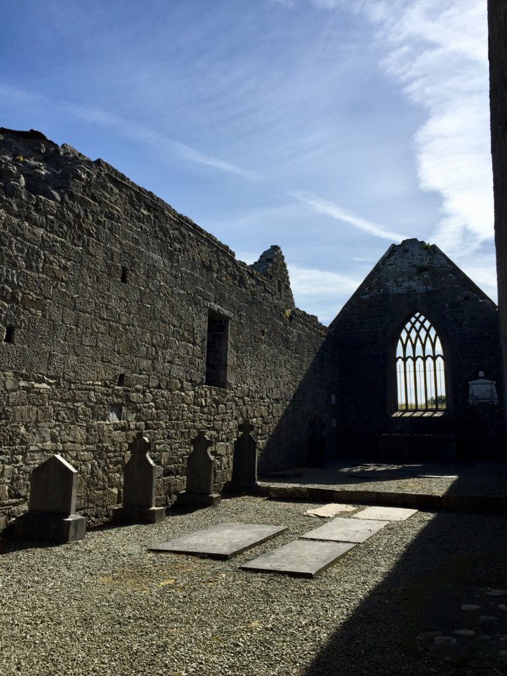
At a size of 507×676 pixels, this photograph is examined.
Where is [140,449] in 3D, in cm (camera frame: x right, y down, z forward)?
(-136, 136, 646)

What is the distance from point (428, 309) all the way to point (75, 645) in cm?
1449

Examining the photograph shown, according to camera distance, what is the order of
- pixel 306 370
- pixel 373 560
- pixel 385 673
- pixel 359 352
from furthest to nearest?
1. pixel 359 352
2. pixel 306 370
3. pixel 373 560
4. pixel 385 673

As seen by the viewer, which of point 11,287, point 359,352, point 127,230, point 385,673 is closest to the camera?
point 385,673

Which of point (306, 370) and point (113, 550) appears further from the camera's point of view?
point (306, 370)

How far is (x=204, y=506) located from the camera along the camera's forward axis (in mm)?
7453

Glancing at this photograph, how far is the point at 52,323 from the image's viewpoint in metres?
5.89

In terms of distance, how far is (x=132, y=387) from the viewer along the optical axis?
702 centimetres

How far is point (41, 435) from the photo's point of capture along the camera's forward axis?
5.59 metres

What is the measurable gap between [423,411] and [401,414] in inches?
25.4

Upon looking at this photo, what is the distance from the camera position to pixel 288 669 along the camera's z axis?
2.47m

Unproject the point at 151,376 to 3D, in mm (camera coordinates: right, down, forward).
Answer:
(-1424, 539, 7441)

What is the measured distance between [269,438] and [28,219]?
7.01 metres

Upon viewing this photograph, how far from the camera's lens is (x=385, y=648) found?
105 inches

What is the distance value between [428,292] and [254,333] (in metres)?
7.28

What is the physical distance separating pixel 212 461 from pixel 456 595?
441 centimetres

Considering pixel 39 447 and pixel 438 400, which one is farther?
pixel 438 400

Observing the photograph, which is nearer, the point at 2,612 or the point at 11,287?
the point at 2,612

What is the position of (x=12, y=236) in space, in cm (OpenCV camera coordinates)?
(-248, -104, 548)

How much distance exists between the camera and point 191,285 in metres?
8.63

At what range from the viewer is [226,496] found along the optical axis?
8.68 meters

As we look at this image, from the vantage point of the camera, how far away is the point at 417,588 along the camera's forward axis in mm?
3719

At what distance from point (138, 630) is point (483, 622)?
193 cm
